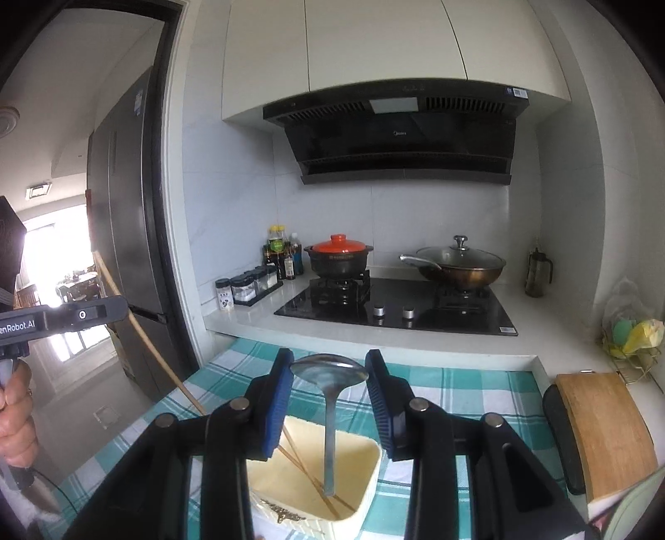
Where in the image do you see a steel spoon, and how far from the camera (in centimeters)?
[329, 369], 11.0 centimeters

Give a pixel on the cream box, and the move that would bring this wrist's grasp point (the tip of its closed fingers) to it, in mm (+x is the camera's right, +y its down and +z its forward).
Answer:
(358, 469), offset (38, 203, 143)

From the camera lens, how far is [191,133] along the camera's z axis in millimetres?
668

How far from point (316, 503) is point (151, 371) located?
1.310m

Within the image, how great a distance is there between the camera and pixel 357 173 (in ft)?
3.170

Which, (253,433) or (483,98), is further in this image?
(483,98)

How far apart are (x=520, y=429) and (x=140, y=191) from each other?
4.252 ft

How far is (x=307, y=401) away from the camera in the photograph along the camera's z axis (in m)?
0.518

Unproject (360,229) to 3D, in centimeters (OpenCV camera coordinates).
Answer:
(14.4, -26.2, 113.2)

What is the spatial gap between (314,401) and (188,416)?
0.294 meters

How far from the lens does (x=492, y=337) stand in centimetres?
57.5

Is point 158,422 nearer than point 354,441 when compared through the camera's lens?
Yes

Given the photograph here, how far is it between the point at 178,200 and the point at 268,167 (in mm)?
568

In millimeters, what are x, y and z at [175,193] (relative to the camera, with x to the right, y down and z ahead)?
(-481, -294, 660)

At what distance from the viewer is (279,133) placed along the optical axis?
1.107 meters

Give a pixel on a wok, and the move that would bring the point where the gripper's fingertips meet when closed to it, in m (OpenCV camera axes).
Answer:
[459,265], offset (0.371, -0.098, 0.530)

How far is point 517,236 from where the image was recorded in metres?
0.866

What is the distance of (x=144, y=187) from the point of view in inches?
27.00

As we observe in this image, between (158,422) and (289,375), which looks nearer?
(158,422)

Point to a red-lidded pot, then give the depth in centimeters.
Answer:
(338,257), 84.2 centimeters

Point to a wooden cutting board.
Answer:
[603, 424]

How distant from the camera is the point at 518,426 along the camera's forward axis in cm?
34.5
